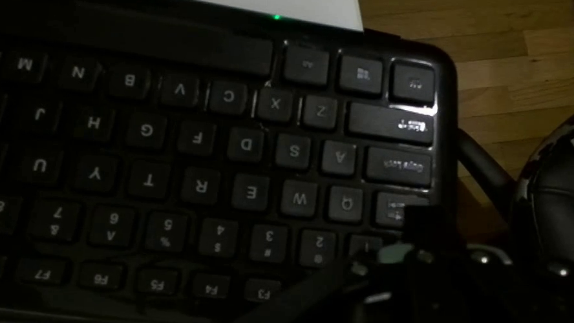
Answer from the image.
The vector from the keyboard located at [170, 148] to point [206, 176] has a length of 1.8 cm.
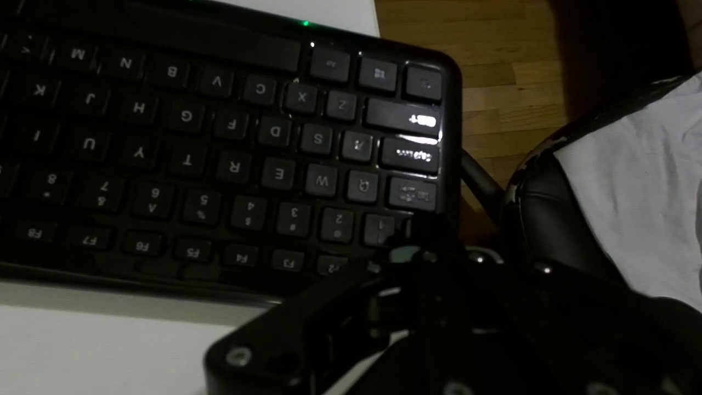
The vector from point [117, 355] to the white cloth located at [647, 181] has a length of 63.6 cm.
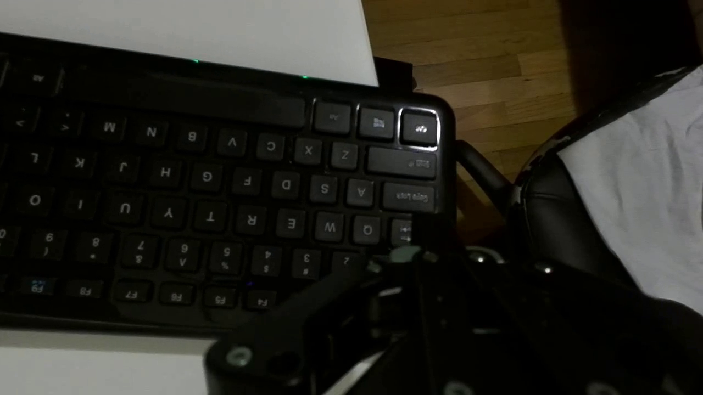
The vector from the Tab key located at [402, 232] to the keyboard located at [186, 165] has a length of 11.3 cm.
